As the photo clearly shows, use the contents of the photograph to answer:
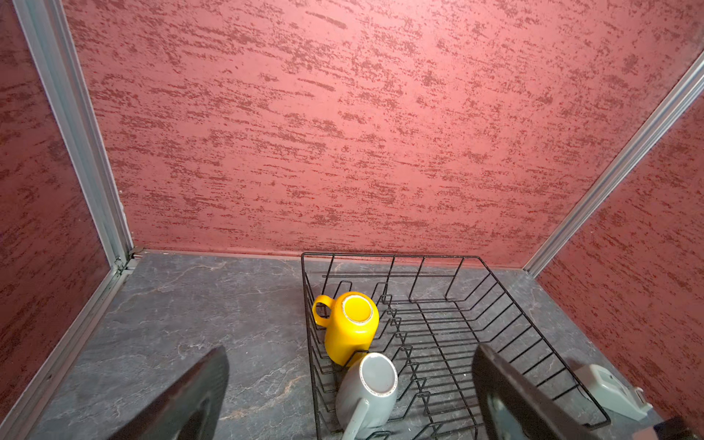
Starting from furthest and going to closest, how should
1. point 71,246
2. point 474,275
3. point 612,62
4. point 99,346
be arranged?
1. point 474,275
2. point 612,62
3. point 71,246
4. point 99,346

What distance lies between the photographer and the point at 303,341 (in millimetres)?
468

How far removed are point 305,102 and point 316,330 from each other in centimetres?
40.2

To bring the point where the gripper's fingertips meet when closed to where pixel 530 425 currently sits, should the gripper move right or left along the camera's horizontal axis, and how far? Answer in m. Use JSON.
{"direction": "right", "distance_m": 0.049}

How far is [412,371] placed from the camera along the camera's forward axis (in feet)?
1.569

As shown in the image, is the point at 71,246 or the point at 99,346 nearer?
the point at 99,346

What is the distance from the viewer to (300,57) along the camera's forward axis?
405mm

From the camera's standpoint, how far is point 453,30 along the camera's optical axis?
419 millimetres

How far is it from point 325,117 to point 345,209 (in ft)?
0.686

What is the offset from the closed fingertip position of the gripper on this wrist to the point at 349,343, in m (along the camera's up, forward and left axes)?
(-0.132, 0.289, 0.000)

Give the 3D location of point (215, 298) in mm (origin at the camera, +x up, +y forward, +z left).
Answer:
(-149, 490, 266)

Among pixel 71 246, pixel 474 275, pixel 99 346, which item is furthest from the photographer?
pixel 474 275

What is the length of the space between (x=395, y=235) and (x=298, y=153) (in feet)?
1.104

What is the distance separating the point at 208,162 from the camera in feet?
1.566

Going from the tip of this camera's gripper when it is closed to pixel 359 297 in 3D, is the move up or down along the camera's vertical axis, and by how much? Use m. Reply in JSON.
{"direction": "down", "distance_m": 0.075}

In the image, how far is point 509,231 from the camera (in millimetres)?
763

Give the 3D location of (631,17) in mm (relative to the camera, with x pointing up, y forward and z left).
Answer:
(355, 465, -534)

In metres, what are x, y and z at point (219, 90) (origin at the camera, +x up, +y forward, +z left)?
(0.200, 0.412, 0.217)

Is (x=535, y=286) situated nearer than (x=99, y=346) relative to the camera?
No

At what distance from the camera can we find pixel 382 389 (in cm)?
31.4

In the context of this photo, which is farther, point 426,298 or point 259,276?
point 426,298

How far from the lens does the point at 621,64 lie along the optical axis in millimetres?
517

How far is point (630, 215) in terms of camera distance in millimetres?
662

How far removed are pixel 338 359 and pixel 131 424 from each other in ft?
1.300

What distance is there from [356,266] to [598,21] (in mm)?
672

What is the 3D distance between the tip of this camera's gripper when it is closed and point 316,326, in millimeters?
425

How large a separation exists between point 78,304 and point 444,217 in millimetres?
798
